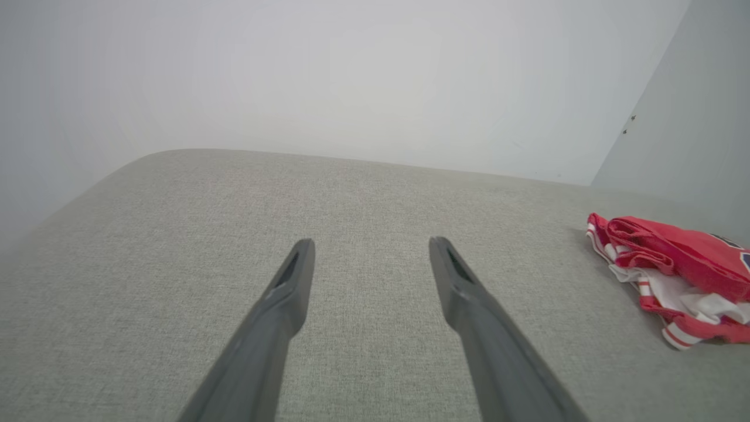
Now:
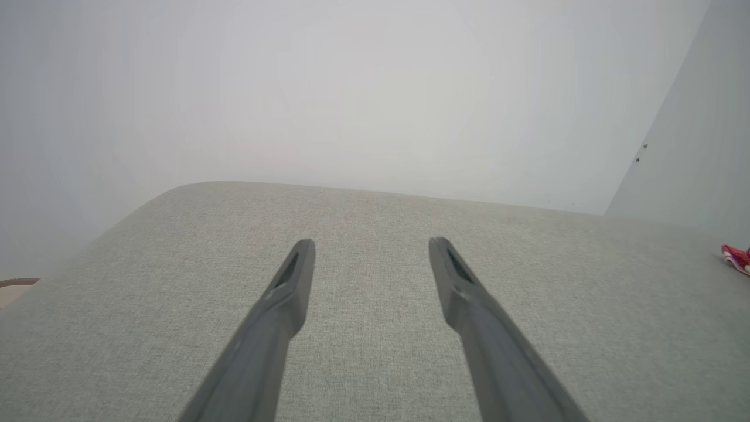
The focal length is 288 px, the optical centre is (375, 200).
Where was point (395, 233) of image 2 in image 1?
[380, 201]
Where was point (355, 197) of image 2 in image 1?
[339, 165]
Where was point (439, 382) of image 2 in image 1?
[424, 349]
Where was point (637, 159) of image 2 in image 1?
[625, 131]
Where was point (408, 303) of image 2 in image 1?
[392, 271]
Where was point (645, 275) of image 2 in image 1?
hidden
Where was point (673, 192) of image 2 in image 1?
[656, 165]
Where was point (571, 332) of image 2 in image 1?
[557, 297]
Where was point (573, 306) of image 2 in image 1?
[559, 272]
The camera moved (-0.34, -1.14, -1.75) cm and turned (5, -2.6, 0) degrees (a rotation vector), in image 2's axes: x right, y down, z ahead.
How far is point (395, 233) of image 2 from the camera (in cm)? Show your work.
Match in image 1: (380, 201)
Lens distortion: small
Corrected for the turn = (380, 201) rotated by (-5, 2.6, 0) degrees = (393, 226)
Parallax in y = 226 - 233 = -7 px, too small to triangulate
Estimated depth ~ 38.9 cm
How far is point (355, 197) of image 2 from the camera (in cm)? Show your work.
Match in image 1: (339, 165)
Lens distortion: small
Corrected for the turn = (339, 165) rotated by (-5, 2.6, 0) degrees = (352, 190)
Parallax in y = 190 - 197 = -7 px, too small to triangulate
Estimated depth ~ 49.7 cm
